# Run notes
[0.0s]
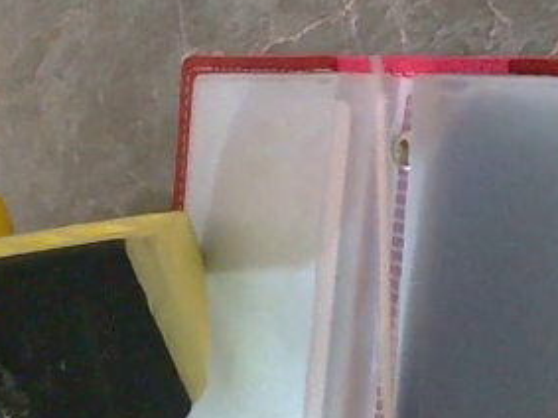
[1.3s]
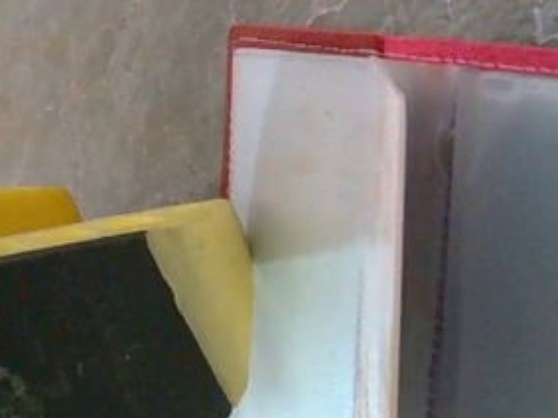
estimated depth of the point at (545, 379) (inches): 3.9
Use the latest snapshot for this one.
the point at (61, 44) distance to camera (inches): 13.1
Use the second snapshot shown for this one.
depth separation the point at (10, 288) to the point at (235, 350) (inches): 1.0
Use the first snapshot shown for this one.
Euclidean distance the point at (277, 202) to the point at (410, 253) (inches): 1.5
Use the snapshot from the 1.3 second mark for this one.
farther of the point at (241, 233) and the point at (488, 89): point at (241, 233)
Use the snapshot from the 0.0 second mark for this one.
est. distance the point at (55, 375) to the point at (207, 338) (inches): 1.4
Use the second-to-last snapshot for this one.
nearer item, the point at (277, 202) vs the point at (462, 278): point at (462, 278)
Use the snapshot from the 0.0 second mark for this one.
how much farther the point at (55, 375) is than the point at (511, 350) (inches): 0.8
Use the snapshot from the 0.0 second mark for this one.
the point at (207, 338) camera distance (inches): 6.3
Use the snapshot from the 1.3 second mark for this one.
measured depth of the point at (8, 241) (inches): 5.1
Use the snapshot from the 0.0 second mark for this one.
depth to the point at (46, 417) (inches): 5.1
